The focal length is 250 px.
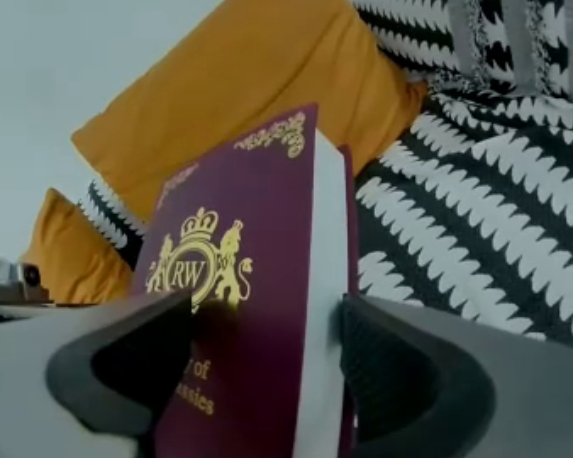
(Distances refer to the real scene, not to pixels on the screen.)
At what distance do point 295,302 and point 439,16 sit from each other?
36.6 cm

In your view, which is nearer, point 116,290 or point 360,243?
point 360,243

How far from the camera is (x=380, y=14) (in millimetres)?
307

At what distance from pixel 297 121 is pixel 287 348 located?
86mm

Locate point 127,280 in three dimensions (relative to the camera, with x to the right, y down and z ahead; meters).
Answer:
(-0.282, 0.104, 0.423)

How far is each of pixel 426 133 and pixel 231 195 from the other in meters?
0.33

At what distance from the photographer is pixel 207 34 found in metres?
0.30

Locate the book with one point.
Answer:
[236, 370]

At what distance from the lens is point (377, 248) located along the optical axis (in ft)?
0.97

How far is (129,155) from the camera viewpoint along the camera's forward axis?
1.126ft

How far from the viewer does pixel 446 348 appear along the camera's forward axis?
0.176 feet

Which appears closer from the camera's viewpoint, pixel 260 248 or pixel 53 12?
pixel 260 248

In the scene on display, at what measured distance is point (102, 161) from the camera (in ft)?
1.16

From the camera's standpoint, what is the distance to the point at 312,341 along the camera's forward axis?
81 mm

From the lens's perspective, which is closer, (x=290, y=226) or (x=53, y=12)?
(x=290, y=226)

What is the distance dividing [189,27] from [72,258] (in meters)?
0.50

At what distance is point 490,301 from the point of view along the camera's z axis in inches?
7.72

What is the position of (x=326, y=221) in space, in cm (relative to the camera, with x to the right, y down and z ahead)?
(1.4, -0.3, 9.2)
